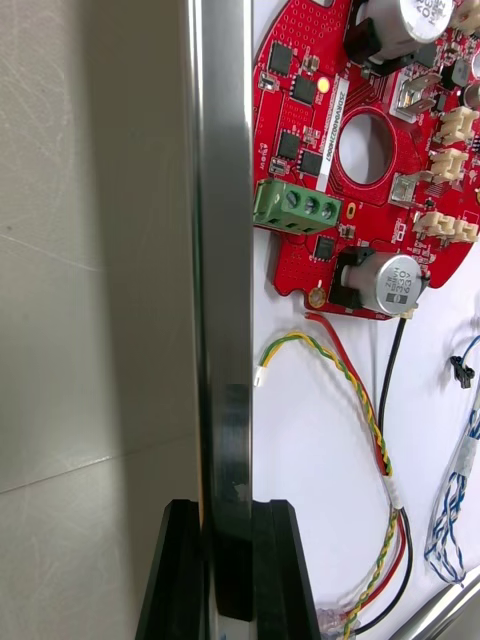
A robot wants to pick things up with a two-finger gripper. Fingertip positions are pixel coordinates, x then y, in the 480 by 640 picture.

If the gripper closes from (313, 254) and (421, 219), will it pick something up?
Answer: No

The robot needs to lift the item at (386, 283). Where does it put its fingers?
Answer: [[344, 340], [391, 212]]

